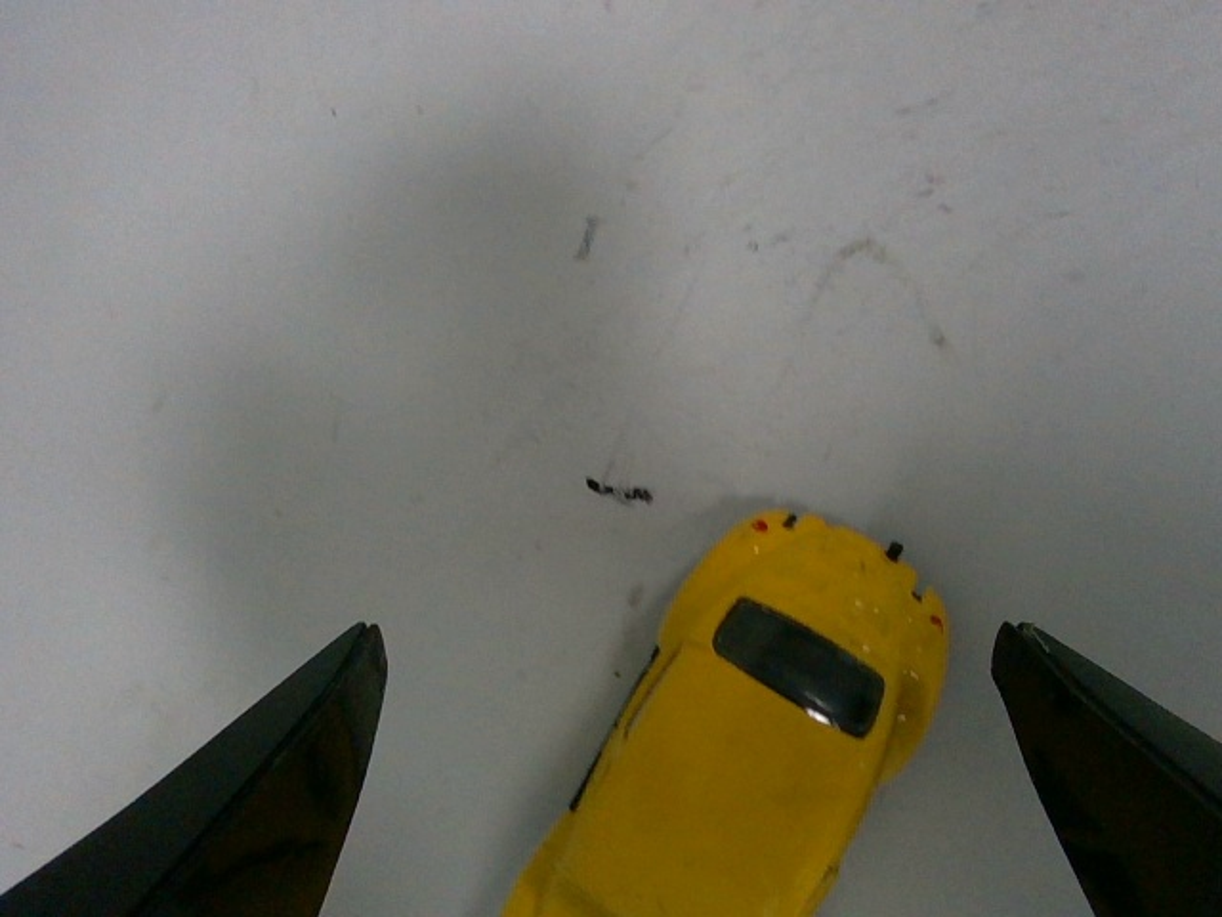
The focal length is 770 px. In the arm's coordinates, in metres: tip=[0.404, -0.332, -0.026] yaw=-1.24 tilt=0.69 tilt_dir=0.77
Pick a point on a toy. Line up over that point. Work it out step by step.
Toy: at (755, 747)
Where the gripper would land: (706, 616)
Offset right in the picture ≈ 0.008 m
Offset up in the picture ≈ -0.019 m
Picture right, in the arm's axes = (cos(yaw), sin(yaw)) = (cos(-1.24), sin(-1.24)) = (0.325, -0.946)
Picture up, in the arm's axes = (-sin(yaw), cos(yaw)) = (0.946, 0.325)
Move = offset right × picture right + offset up × picture up = 0.008 × (0.325, -0.946) + (-0.019) × (0.946, 0.325) = (-0.015, -0.014) m
Target = tip + move = (0.404, -0.332) + (-0.015, -0.014) = (0.389, -0.346) m
Length of the move = √((-0.015)² + (-0.014)²) = 0.021 m
Lined up before moving (within 0.02 m)? 0.021 ≥ 0.02, so no
